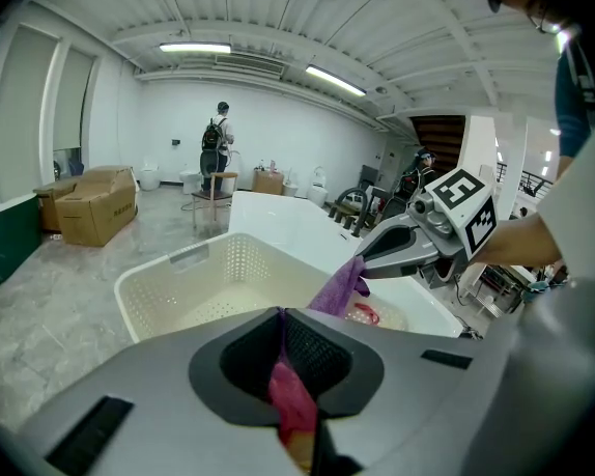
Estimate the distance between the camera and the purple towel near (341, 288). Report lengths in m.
Maybe 0.18 meters.
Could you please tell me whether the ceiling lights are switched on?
Yes, the long ceiling lights are on and glowing white.
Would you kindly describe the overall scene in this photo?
This is a wide-angle view of a bright indoor room with white walls, seen from a gripper in the foreground. A second gripper with black-and-white markers holds a purple cloth near a pale plastic basket on a white surface. In the background there are people, cardboard boxes, a wooden chair and various other items.
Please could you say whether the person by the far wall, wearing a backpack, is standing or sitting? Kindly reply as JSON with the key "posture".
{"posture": "standing"}
